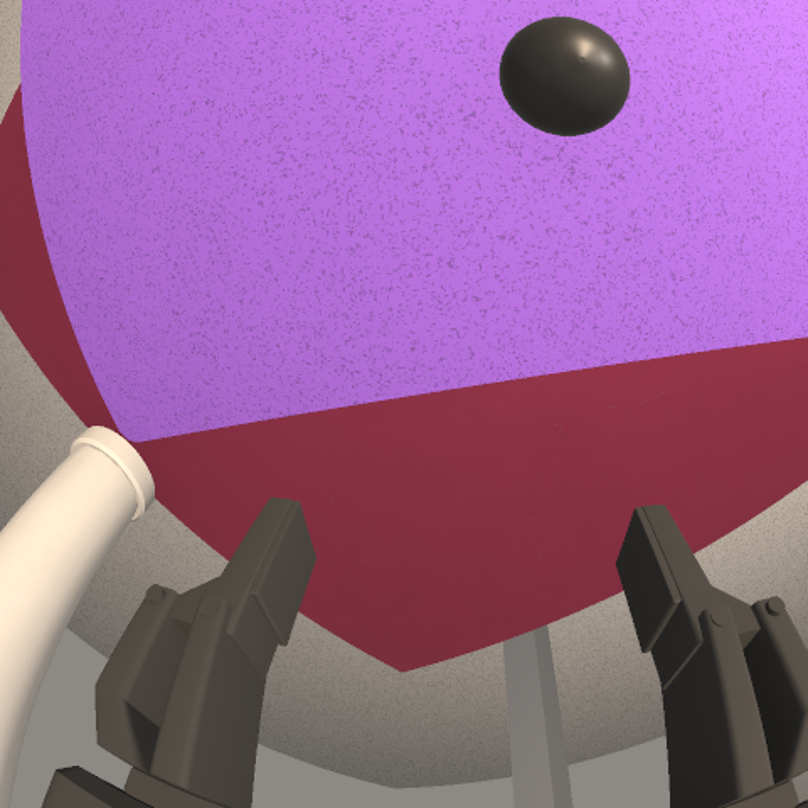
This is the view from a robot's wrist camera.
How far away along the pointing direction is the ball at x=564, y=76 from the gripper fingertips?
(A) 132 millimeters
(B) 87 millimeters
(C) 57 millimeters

B

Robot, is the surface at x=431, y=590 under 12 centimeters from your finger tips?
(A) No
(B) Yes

A

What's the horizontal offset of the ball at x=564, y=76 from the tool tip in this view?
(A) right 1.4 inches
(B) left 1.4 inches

A

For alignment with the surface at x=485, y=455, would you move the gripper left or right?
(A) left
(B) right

B

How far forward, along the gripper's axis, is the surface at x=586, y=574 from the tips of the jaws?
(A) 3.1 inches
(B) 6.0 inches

B

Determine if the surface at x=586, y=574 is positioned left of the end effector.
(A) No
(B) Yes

A

